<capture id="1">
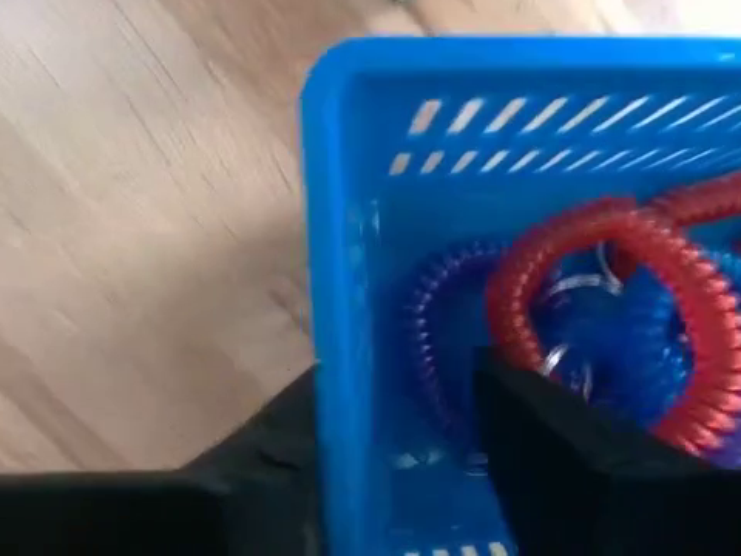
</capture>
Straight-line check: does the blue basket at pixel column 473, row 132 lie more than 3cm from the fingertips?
yep

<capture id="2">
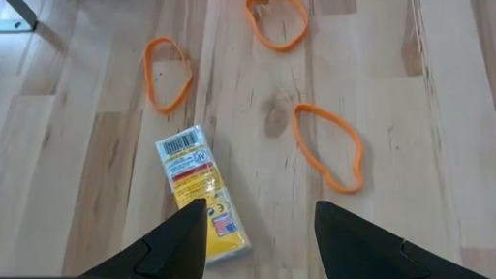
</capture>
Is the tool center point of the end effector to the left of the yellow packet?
nope

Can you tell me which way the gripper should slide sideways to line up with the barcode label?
left

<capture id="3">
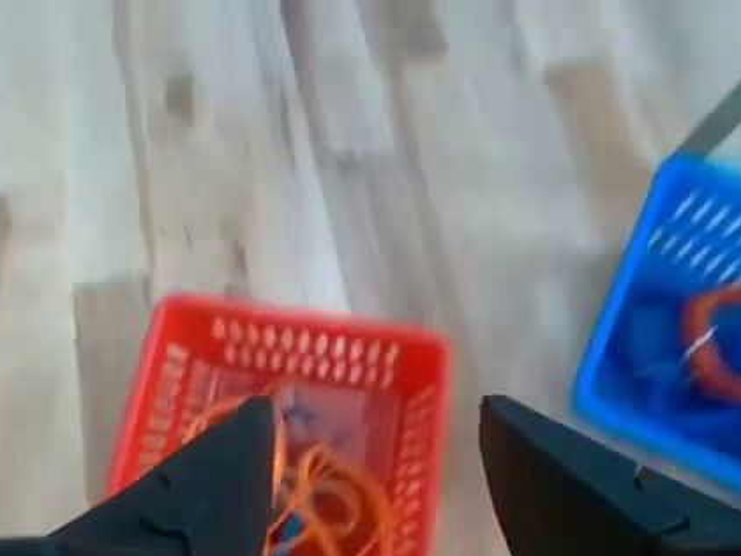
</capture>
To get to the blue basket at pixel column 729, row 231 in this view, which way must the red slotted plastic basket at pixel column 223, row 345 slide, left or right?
right

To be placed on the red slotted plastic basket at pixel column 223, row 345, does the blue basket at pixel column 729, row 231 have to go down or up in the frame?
down

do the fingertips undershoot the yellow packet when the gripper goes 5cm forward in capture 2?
yep

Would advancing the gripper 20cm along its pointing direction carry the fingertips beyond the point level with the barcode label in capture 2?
yep

